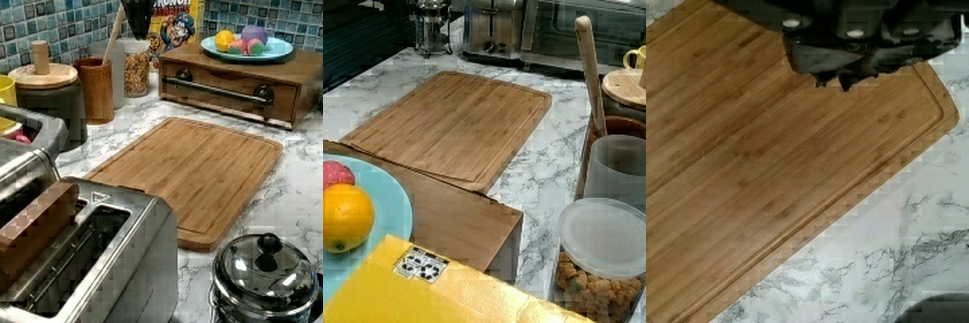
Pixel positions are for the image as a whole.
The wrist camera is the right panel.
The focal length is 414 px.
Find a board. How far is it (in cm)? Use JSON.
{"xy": [726, 175], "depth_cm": 43.1}
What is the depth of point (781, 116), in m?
0.441
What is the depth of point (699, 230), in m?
0.421
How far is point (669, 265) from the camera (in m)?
0.416
